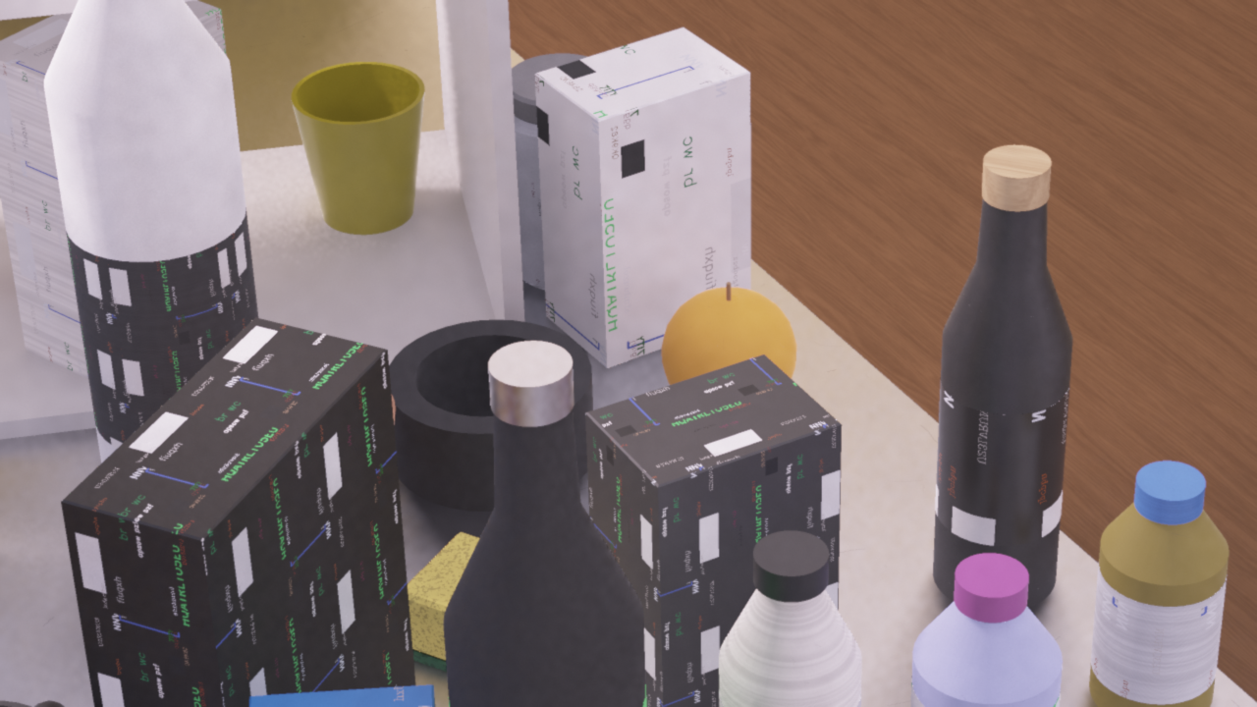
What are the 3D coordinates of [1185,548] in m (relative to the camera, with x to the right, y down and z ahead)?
(0.244, 0.086, 1.266)

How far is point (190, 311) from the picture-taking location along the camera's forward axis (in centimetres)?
139.8

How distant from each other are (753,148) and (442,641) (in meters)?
1.728

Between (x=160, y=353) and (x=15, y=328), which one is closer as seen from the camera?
(x=160, y=353)

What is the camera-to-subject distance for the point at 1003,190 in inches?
50.28

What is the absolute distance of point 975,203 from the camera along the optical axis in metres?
2.919

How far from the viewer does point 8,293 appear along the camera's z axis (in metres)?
1.633

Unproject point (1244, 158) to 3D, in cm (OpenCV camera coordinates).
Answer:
(63.7, -20.1, 298.2)

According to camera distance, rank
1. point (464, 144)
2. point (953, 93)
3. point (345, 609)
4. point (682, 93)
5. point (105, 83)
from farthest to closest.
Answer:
point (953, 93) > point (464, 144) > point (682, 93) > point (105, 83) > point (345, 609)

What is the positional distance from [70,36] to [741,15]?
1.994 meters

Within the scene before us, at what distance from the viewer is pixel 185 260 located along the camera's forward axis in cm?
138.2

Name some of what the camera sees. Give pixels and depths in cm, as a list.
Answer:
- bottle (1159, 596): 127.0 cm

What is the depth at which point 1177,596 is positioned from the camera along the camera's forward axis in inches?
49.97

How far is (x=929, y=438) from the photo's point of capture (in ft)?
4.951

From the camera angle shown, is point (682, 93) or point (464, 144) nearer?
point (682, 93)

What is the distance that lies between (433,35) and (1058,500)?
698mm

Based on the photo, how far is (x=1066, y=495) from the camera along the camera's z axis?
8.191 ft

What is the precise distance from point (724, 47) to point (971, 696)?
2097 millimetres
